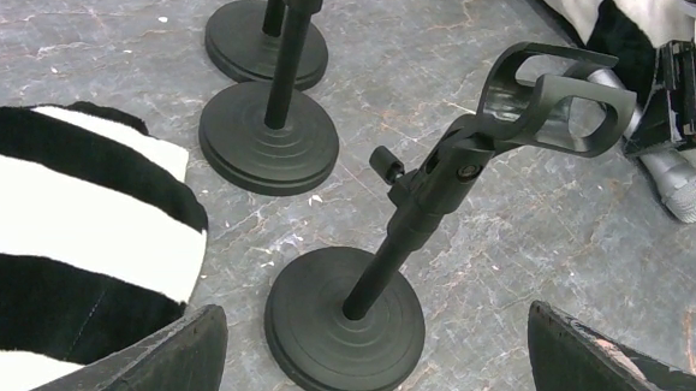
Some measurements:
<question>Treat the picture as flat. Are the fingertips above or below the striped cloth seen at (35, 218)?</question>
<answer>In the picture, the fingertips are below the striped cloth seen at (35, 218).</answer>
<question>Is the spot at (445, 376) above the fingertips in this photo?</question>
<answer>No.</answer>
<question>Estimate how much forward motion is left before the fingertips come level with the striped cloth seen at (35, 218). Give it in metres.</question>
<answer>0.121 m in the pointing direction.</answer>
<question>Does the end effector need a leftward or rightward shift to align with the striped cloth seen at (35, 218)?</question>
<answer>Easy: left.</answer>
